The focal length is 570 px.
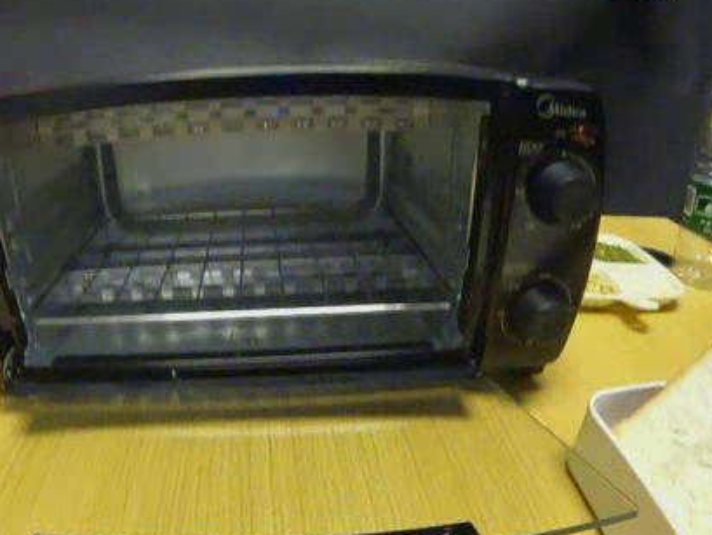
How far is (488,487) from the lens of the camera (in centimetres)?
24.4

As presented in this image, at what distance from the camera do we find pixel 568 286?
286 mm

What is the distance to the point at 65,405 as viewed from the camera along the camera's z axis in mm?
284

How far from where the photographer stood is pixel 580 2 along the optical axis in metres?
0.637

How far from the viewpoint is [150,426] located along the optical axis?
0.902 feet

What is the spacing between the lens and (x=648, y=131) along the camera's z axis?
72.2cm

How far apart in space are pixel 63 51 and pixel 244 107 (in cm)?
46.8

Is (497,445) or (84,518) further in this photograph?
(497,445)

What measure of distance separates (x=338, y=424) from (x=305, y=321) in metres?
0.067

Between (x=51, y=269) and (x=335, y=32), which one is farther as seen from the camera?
(x=335, y=32)

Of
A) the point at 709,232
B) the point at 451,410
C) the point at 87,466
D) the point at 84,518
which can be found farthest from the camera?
the point at 709,232

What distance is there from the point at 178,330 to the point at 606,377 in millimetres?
273

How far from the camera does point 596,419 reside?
228mm

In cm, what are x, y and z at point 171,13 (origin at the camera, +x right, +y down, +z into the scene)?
(-19.6, -33.8, 55.2)

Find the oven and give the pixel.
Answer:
(277, 213)

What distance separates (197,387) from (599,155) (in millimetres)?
252

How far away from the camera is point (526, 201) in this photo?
0.853 feet

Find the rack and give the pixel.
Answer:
[234, 274]

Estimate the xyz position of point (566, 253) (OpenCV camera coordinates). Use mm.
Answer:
(110, -10, 276)
